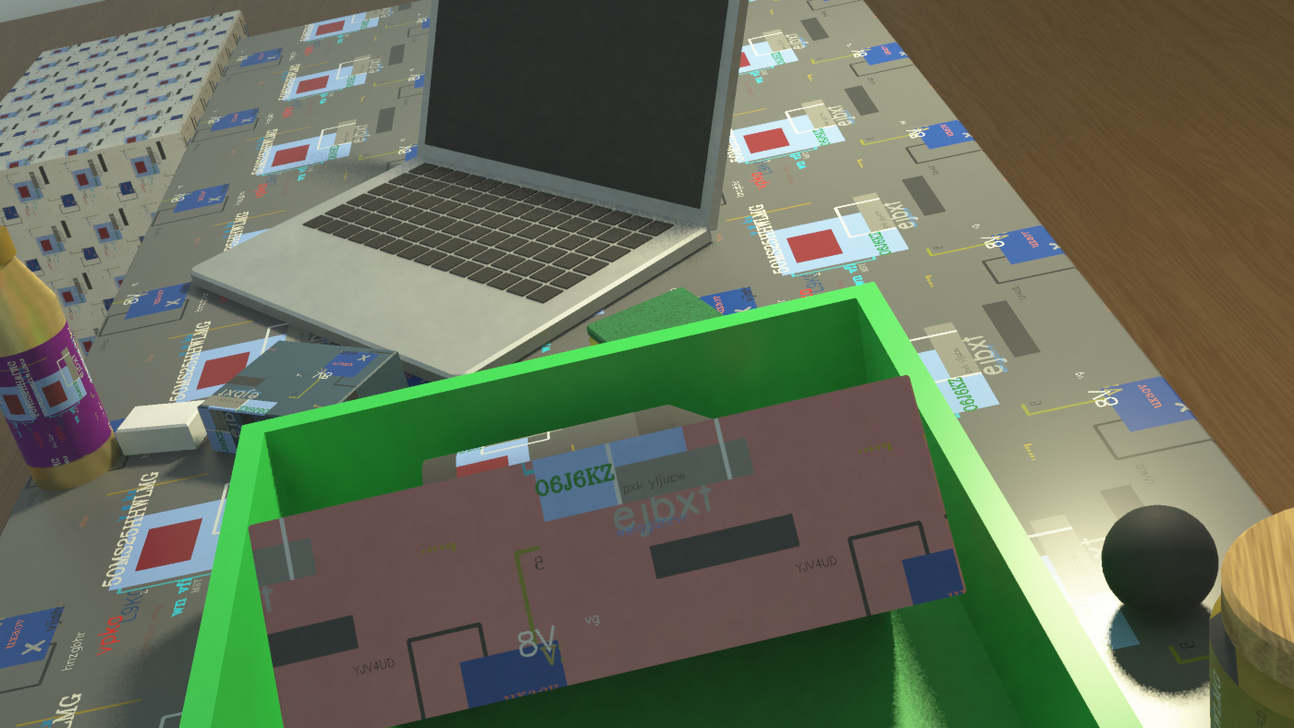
Work out how far the ball at [1159, 561] is from the camera's viewpoint.
57.2 centimetres
Is the box at [604, 560] nearer than 100 centimetres to the camera or not?
yes
Please compute the straight-line distance between the block at [162, 429] and the ball at [1159, 561].
53.7 centimetres
In this picture, how far from the camera is the laptop at [516, 185]?
107.6 centimetres
